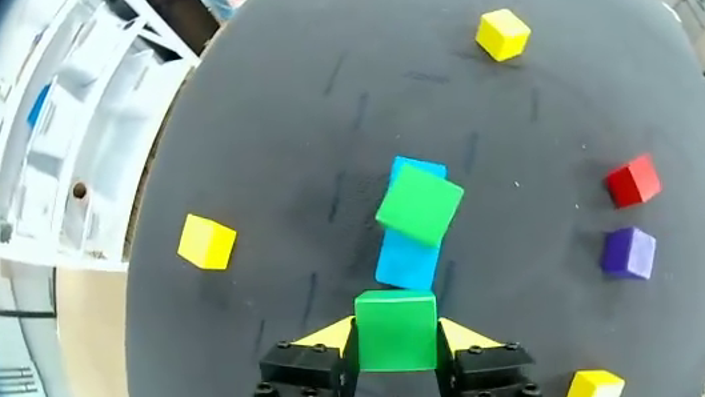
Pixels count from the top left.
The width across the stacked green cube @ (419,205) works out to 1.2 in.
Between the stacked green cube @ (419,205) and the blue cube @ (405,261), the one that lies farther from the camera is the blue cube.
